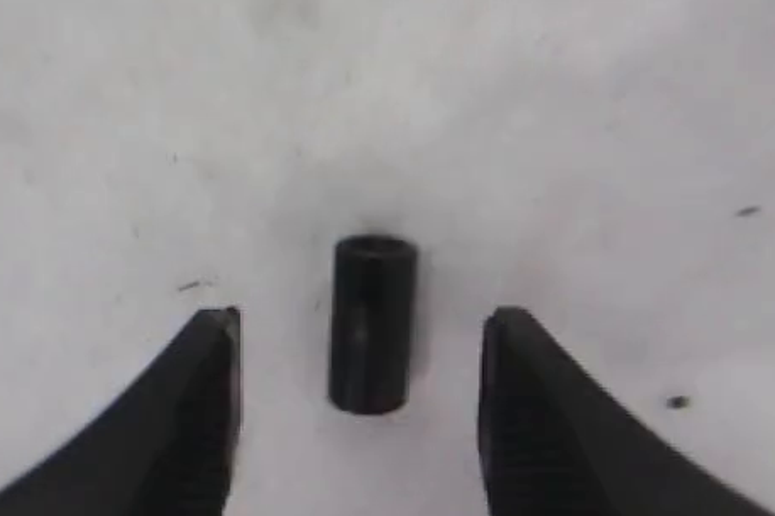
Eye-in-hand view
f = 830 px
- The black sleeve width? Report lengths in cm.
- about 2.0 cm
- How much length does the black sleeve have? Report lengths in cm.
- about 4.3 cm
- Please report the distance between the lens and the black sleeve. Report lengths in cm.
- about 19.7 cm
